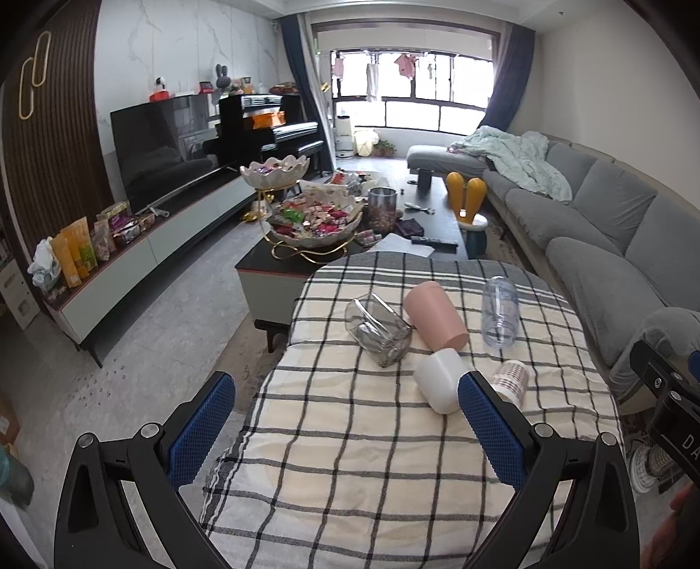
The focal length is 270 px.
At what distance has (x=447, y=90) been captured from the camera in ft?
11.315

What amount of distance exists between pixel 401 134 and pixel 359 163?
3.880 ft

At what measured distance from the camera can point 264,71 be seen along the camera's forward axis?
7.835 feet

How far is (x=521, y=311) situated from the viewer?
0.454 m

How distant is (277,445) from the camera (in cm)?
27.6

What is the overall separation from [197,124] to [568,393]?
253.1cm

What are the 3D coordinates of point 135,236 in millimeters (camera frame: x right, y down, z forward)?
(-1135, -271, 1091)

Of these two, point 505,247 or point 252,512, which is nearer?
point 252,512

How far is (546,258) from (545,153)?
1.625m

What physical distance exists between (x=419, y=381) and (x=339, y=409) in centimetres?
10.8

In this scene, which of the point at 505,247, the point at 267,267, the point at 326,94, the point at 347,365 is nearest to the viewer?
the point at 347,365

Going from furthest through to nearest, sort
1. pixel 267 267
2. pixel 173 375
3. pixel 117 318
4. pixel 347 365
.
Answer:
pixel 117 318, pixel 173 375, pixel 267 267, pixel 347 365

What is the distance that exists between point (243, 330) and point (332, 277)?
28.54 inches

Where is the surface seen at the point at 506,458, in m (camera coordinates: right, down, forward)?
(0.049, 0.053, 0.060)

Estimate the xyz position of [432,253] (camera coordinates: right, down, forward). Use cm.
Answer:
(25.0, -9.5, 79.7)

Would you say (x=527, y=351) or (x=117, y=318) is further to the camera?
(x=117, y=318)

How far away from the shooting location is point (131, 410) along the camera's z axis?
721 mm

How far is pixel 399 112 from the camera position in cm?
393.1

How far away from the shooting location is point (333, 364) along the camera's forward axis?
377 millimetres

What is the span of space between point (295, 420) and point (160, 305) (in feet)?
4.467

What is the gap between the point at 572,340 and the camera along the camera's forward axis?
1.252ft

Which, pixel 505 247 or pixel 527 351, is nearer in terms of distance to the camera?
pixel 527 351

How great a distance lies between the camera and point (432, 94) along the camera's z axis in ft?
11.716
